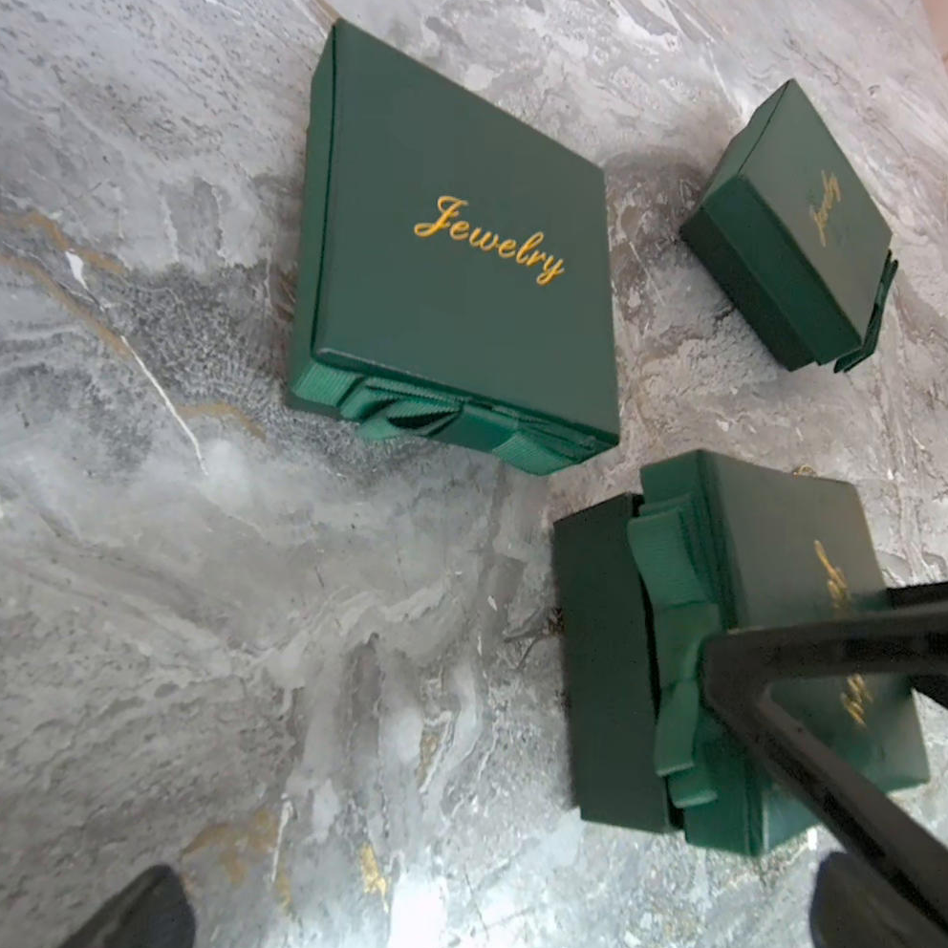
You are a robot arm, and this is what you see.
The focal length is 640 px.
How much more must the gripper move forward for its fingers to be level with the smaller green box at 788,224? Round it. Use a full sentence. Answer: Along the gripper's pointing direction, the smaller green box at 788,224 lies ahead of the fingertips by 8 in.
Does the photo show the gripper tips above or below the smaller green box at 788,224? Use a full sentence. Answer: In the photo, the gripper tips are below the smaller green box at 788,224.
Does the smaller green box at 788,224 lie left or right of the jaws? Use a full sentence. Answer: To reach the smaller green box at 788,224, the hand has to go right.
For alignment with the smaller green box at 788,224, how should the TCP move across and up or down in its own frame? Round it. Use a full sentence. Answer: The alignment correction needed for the smaller green box at 788,224 in the gripper's frame is 4 in to the right and 3 in up.
